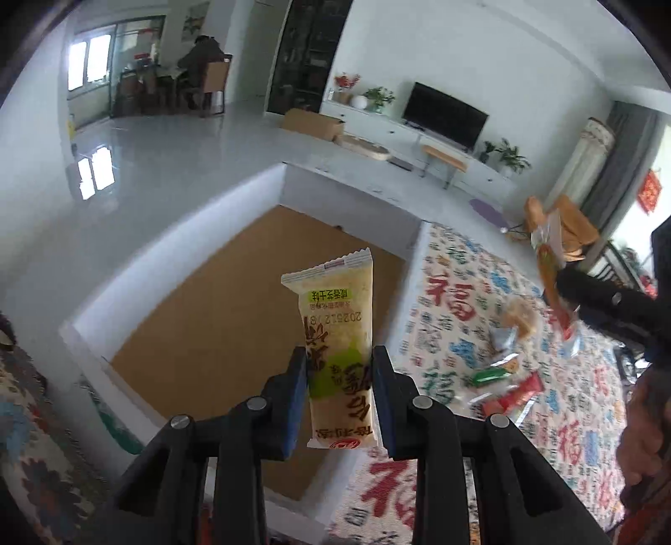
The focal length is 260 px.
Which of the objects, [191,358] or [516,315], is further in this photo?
[516,315]

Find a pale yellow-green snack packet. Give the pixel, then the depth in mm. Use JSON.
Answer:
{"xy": [338, 348], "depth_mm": 112}

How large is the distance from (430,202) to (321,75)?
6.637 feet

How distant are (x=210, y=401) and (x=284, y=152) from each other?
222.4 centimetres

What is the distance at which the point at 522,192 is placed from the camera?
2282 mm

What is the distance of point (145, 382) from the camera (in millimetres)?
231

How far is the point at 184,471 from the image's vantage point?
4.7 cm

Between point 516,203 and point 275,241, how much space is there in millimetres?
2998

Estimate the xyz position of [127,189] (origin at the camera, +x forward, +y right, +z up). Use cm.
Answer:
(125.6, -149.1, 69.7)

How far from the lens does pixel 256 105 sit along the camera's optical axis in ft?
9.729

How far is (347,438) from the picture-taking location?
0.113 m

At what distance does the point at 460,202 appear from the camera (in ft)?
7.290

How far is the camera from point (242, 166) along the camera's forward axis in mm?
1701

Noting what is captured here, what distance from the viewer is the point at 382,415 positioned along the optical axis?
0.083m

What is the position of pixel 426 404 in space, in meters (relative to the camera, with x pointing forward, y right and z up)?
(0.075, 0.028, -0.038)

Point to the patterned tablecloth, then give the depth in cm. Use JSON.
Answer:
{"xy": [461, 336], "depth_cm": 41.7}

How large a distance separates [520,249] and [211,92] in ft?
13.185

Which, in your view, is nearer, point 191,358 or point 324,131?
point 191,358

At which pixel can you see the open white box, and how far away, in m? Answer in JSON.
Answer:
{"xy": [248, 197], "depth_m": 0.393}

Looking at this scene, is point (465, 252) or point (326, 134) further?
point (326, 134)
